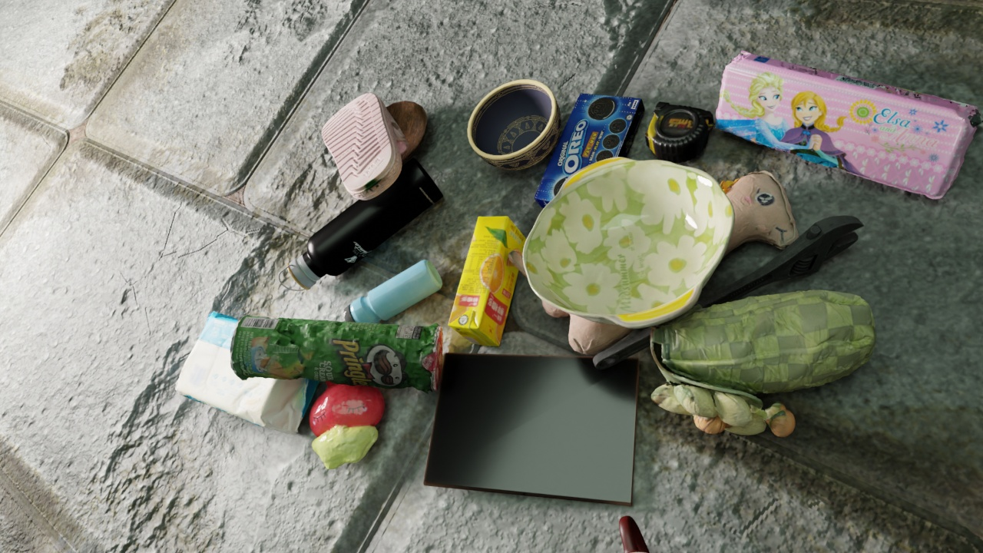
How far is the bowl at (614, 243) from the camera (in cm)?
64.6
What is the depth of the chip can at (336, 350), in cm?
76.2
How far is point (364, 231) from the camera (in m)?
0.858
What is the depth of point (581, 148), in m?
0.803
